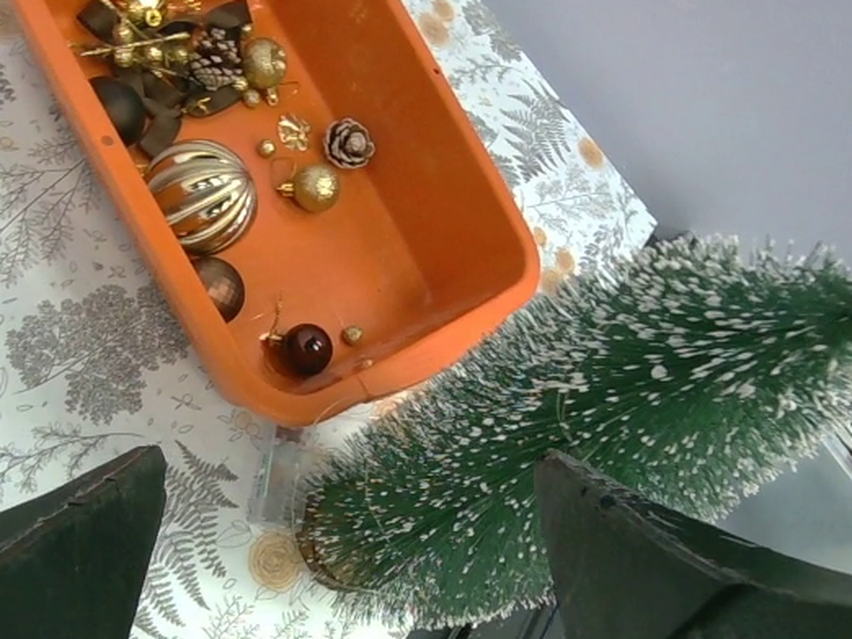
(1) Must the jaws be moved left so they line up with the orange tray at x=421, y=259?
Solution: No.
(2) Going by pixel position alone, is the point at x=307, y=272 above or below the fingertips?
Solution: Above.
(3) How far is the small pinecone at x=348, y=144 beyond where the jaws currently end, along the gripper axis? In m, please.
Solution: 0.403 m.
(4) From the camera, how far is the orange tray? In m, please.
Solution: 0.551 m.
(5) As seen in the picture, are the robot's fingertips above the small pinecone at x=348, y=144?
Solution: No.
